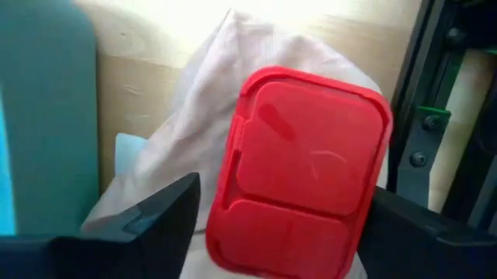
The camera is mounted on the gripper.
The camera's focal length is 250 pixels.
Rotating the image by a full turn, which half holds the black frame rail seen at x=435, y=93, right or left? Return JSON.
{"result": "right"}
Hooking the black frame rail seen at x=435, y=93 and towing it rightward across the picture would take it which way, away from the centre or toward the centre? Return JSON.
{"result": "away from the centre"}
